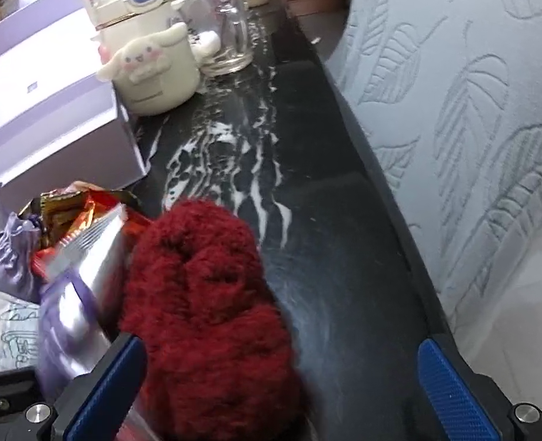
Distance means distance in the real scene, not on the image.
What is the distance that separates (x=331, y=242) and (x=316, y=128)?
4.92 inches

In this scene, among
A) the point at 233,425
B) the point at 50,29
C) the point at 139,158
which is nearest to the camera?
the point at 233,425

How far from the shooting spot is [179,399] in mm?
112

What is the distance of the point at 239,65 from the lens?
42.5 cm

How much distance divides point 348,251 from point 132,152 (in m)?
0.190

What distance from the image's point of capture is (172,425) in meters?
0.113

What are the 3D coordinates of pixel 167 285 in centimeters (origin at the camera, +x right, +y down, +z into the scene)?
(-4.0, 2.5, 13.3)

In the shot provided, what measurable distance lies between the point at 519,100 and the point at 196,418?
270 mm

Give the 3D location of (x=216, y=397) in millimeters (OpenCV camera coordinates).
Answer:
(-19, 59, 111)

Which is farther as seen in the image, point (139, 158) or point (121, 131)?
point (139, 158)

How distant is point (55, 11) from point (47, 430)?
0.657 m

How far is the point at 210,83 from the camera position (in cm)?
41.6

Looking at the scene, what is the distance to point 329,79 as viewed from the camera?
36.3 cm

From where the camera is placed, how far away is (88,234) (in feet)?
0.489

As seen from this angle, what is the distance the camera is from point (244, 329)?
0.407ft

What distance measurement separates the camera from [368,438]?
0.120 m

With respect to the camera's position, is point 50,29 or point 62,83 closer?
point 62,83
